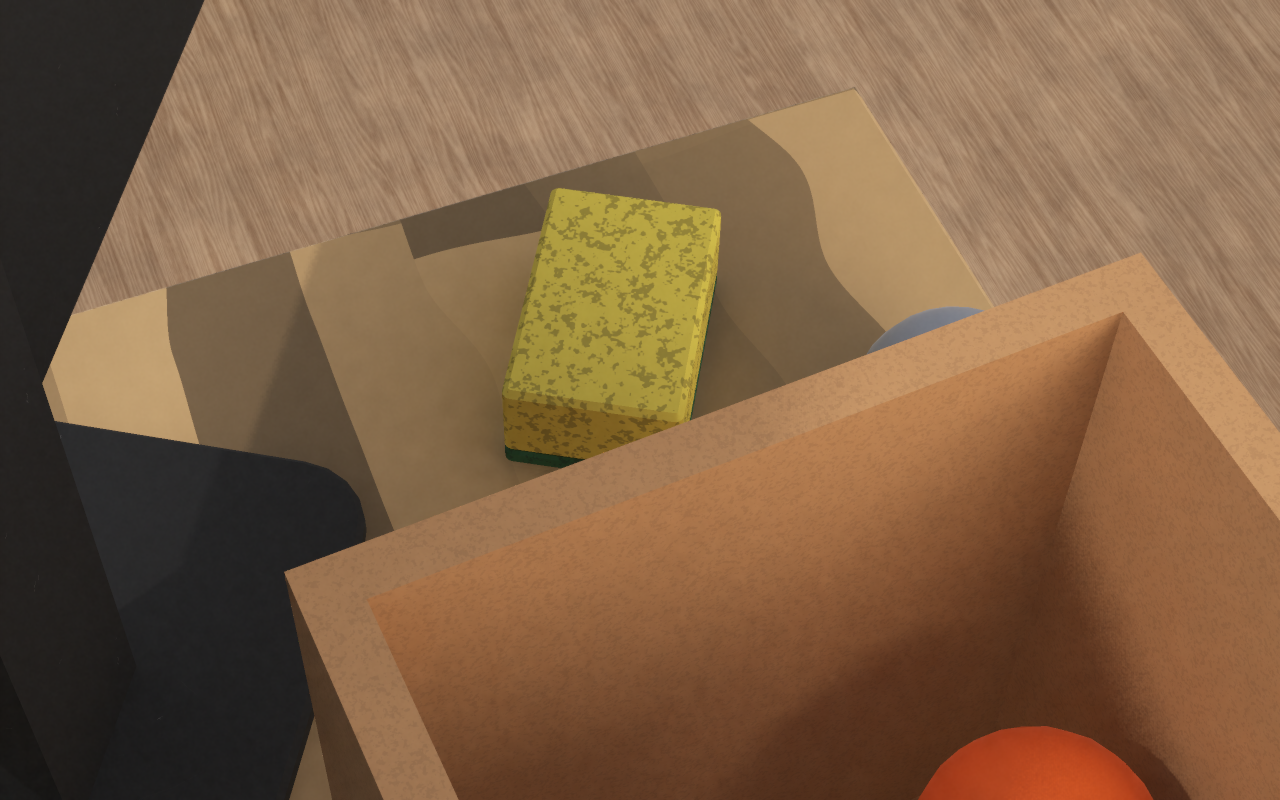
What's the range from the camera to the spot at pixel x=648, y=503? Report lengths in centimeters.

The depth at the spot at pixel x=648, y=503 is 46.0 cm.

Kindly provide the distance between the spot at pixel x=1221, y=107 and the sponge located at x=609, y=326. Report lengths in centimeters.

Measured in 3D, the distance from the spot at pixel x=1221, y=107 to the sponge located at x=609, y=326 is 136.3 cm.

farther from camera: the spot at pixel x=1221, y=107 or the sponge located at x=609, y=326?

Of the spot at pixel x=1221, y=107 and the sponge located at x=609, y=326, the one with the larger depth is the spot at pixel x=1221, y=107.

Say the depth of the spot at pixel x=327, y=697. Report lengths in centimeters.

In this image, the depth of the spot at pixel x=327, y=697 is roughly 44.9 cm.

Say the depth of the spot at pixel x=288, y=612. Report lengths in centimeters.

The camera is separated from the spot at pixel x=288, y=612 by 68.1 cm.

Has the spot at pixel x=1035, y=133 got more than 80 cm of space between it and the camera? (yes/no)

yes

